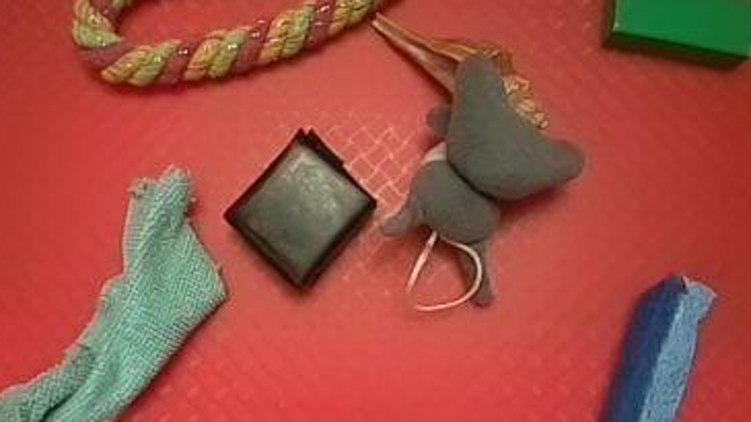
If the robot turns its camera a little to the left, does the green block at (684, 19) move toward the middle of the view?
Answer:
no
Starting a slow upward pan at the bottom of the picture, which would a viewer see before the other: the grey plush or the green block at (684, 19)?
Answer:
the grey plush
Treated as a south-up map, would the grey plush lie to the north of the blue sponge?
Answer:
no
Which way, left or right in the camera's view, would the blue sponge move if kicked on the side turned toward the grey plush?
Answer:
right
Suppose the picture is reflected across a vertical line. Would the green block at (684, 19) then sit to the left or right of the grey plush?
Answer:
left
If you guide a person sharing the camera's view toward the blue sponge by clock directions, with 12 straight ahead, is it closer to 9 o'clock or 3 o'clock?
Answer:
3 o'clock
